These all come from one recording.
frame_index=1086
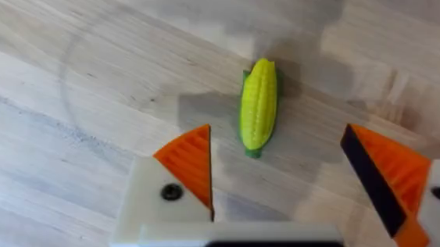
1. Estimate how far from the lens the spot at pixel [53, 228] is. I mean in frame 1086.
34.0 cm.
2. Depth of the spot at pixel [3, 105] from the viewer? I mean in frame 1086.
29.7 cm.
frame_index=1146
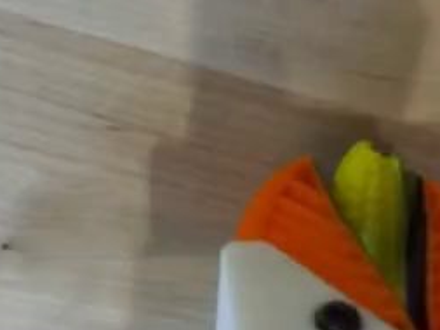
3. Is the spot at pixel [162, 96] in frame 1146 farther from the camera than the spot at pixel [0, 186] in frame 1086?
No.
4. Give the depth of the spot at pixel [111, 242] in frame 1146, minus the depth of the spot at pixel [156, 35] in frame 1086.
-5.9 cm.
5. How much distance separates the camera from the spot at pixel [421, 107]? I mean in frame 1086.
28.0 cm.
